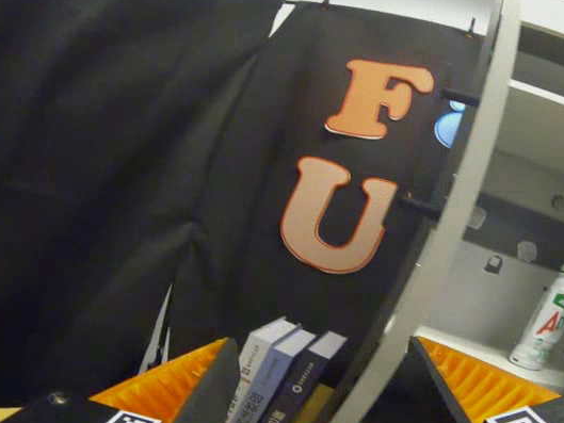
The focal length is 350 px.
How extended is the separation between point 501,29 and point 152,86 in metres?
0.662

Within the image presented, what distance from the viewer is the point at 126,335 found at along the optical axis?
0.802 meters

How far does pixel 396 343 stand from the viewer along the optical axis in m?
0.159

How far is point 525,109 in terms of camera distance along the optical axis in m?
0.417

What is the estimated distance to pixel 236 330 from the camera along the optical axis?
100.9 cm

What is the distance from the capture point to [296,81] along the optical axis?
102.9 centimetres

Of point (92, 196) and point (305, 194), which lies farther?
point (305, 194)

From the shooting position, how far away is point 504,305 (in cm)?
55.9

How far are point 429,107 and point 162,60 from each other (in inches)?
28.11

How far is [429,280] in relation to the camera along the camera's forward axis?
15.9cm

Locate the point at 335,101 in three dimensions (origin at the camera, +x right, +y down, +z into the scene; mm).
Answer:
(155, -374, 965)

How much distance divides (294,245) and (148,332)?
0.530m

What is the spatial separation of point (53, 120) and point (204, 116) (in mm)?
477

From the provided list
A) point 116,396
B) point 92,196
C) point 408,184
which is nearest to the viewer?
point 116,396

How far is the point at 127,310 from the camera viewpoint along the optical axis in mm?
794

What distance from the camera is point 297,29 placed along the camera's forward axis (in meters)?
1.069

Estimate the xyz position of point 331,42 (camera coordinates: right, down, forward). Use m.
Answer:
(0.153, -0.654, 1.020)

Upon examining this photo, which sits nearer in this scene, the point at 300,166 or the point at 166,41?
the point at 166,41

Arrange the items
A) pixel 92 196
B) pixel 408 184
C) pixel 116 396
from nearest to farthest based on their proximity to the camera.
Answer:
pixel 116 396 → pixel 92 196 → pixel 408 184

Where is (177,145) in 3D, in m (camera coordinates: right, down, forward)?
(-0.270, -0.185, 0.827)

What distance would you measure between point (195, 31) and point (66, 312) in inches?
30.72

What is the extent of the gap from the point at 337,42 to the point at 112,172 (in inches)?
33.78

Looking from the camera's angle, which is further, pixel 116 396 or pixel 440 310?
pixel 440 310
